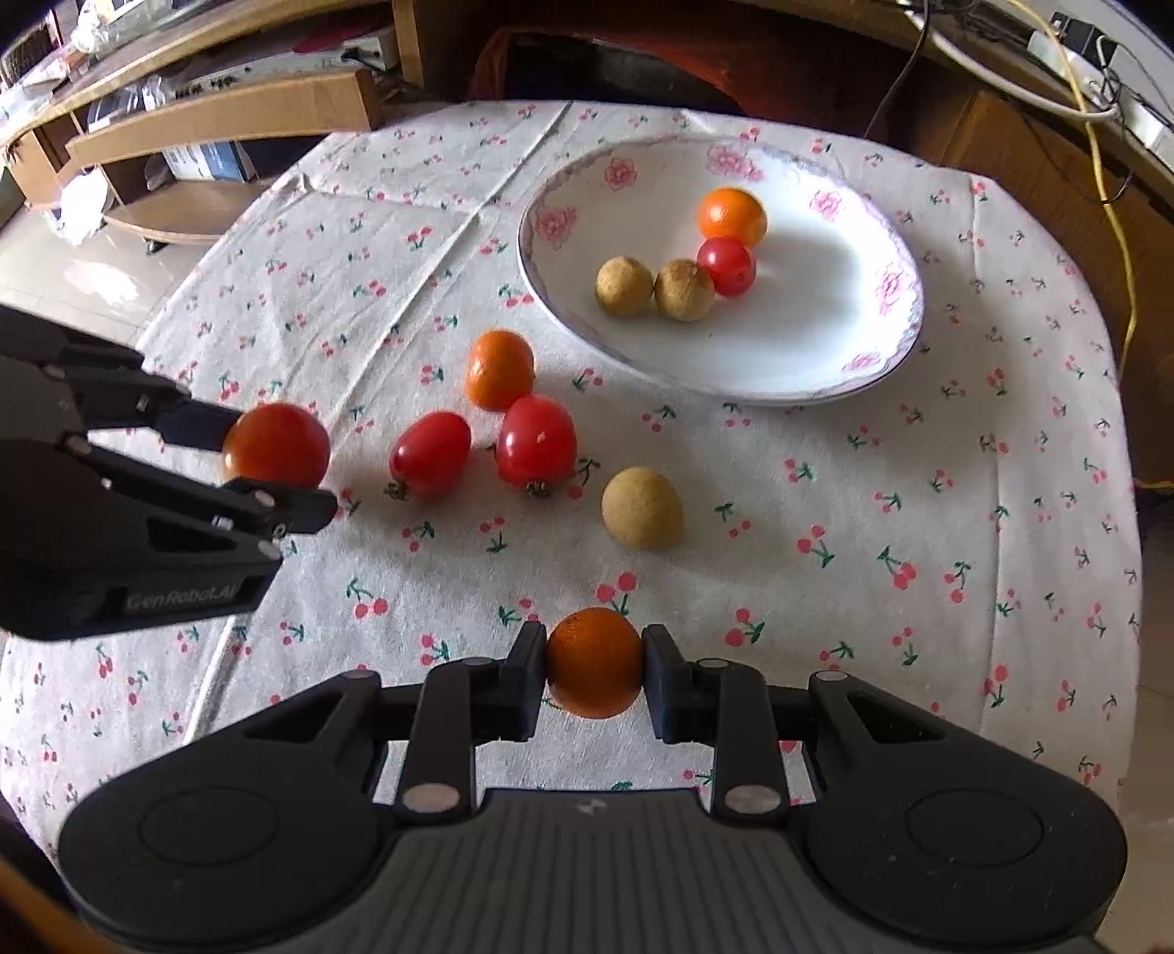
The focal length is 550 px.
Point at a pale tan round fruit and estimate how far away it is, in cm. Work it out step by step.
Position in the image: (642, 505)
Edges: (643, 467), (643, 550)
Apparent span = 550 - 467 = 83 px
Actual span: about 2.8 cm
Distance = focal length * actual span / apparent span = 550 * 2.8 / 83 = 18.6 cm
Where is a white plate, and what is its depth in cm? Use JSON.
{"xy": [829, 316], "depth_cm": 22.6}
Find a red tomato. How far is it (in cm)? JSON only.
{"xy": [275, 442], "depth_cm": 16.8}
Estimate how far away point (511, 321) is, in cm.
24.1
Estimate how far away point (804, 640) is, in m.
0.182
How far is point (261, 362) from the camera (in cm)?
23.6
